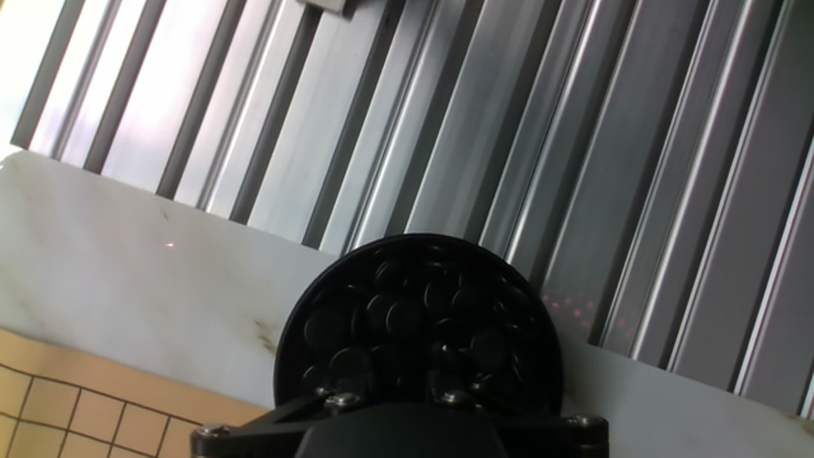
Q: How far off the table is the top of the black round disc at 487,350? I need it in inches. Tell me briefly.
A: Its top is 1.6in up.
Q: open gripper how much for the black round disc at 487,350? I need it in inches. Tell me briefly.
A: Approximately 0.6in.
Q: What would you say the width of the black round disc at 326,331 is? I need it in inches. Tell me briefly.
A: My estimate is 0.8in.
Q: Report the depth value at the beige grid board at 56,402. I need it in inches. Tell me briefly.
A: It's 11.5in away.
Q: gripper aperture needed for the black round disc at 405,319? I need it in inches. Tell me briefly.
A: About 0.7in.
